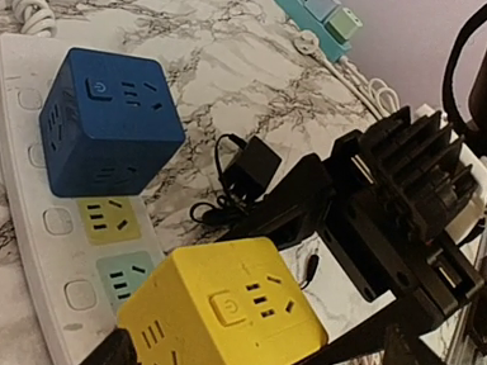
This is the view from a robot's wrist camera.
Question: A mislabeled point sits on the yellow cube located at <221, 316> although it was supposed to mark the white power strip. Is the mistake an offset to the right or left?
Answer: Right

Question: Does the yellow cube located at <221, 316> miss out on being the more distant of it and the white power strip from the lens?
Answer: Yes

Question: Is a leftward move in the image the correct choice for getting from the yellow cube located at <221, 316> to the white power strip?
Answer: Yes

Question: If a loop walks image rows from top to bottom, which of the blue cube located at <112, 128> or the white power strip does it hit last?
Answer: The white power strip

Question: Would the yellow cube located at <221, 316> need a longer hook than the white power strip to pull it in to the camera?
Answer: No

